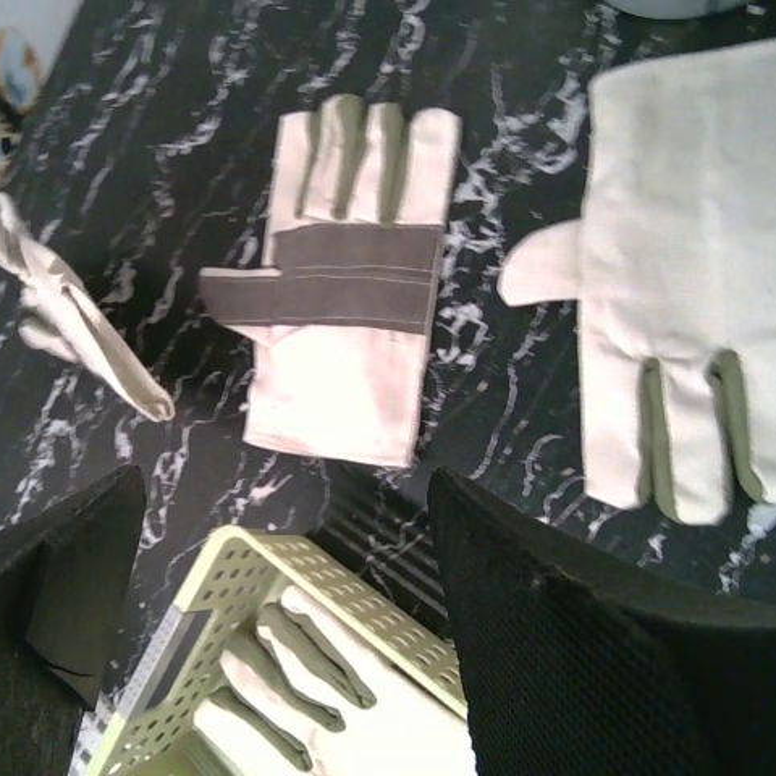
Q1. As the picture shows it, must the basket at 243,569 be moved right or left so that it lines up with the unmoving gripper?
A1. right

Q2. Is your hand currently to the left of the white glove at 322,699? Answer yes or no.
A2. Yes.

Q3. Vertically in the image, from the basket at 243,569 to the white glove at 322,699: up or down?
A3. down

